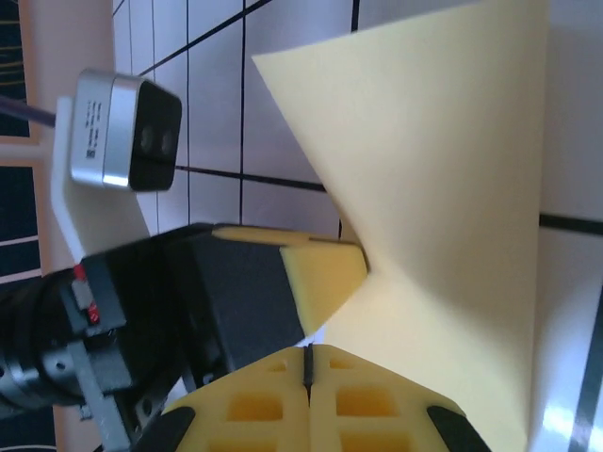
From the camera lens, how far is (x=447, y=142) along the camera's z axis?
12.4 centimetres

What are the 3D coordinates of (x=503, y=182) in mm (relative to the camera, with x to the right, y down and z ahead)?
(61, -14, 111)

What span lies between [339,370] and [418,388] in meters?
0.016

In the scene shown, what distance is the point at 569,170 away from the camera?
3.82 inches

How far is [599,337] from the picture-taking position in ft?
0.310

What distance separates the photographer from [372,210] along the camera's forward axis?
0.153 m

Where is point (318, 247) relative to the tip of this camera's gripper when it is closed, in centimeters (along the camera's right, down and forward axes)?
(0.5, -2.8, 4.9)

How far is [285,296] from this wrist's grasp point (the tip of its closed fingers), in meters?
0.044

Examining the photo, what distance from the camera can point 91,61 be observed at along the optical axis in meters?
0.547

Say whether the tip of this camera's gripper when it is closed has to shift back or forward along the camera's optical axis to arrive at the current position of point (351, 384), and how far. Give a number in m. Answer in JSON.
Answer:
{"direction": "back", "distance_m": 0.022}

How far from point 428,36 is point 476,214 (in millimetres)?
62

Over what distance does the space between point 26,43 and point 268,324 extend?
597 millimetres

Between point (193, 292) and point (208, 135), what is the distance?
17.5 centimetres

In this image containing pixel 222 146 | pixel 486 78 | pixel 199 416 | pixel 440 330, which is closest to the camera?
pixel 199 416

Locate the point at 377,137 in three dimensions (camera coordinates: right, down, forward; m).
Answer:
(0.030, -0.036, 0.146)

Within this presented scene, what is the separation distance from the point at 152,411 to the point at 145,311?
35 millimetres

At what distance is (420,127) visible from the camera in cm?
13.1

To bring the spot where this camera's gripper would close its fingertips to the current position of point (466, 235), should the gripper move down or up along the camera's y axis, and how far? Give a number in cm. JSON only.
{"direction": "up", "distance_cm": 3.2}

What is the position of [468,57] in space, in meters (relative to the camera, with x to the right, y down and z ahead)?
(0.052, -0.054, 0.115)

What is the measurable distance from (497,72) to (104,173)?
0.431ft

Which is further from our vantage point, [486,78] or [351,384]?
[486,78]

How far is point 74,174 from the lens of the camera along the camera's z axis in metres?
0.130

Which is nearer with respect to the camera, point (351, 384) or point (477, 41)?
point (351, 384)

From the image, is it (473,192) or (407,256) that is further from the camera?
(407,256)

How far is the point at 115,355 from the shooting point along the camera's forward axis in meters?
0.116

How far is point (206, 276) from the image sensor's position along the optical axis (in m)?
0.138

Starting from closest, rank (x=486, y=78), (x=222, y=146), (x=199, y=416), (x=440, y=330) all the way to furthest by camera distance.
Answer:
(x=199, y=416), (x=486, y=78), (x=440, y=330), (x=222, y=146)
